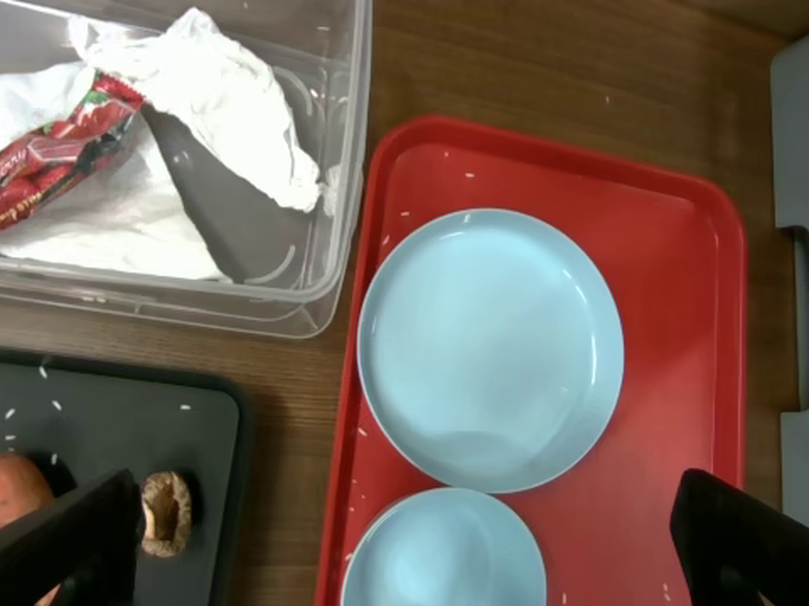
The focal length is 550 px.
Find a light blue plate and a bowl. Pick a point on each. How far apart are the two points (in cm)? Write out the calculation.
Light blue plate: pixel (491, 347), depth ≈ 37.3 cm
Bowl: pixel (447, 552), depth ≈ 34.2 cm
Difference in the image plane ≈ 13.0 cm
Depth difference = 37.3 - 34.2 = 3.1 cm
Straight-line distance = √(difference in the image plane² + depth difference²) = √(13.0² + 3.1²) = 13.4 cm
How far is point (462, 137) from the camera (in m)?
0.382
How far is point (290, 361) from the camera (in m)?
0.345
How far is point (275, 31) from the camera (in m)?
0.367
